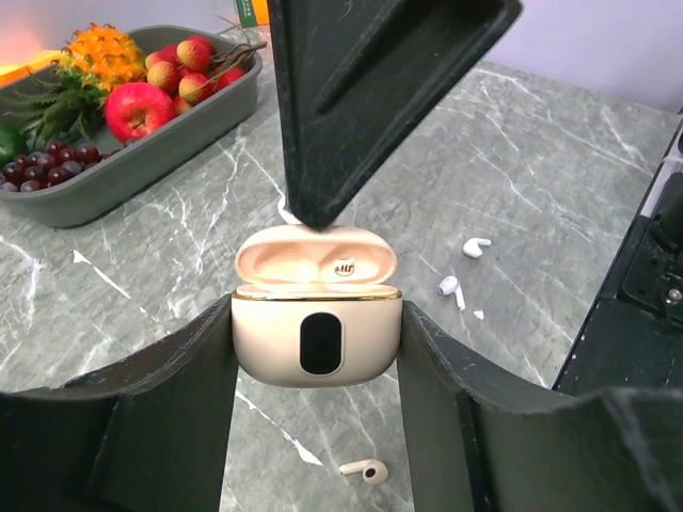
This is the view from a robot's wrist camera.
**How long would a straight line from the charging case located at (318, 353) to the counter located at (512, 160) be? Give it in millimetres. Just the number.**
437

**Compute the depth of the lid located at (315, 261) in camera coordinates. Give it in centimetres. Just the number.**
13.2

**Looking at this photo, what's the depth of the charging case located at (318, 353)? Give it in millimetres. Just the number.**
122

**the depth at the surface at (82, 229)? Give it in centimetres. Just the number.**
43.6

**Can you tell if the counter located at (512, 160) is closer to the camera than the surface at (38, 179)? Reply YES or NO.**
NO

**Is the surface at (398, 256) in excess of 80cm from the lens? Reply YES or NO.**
NO

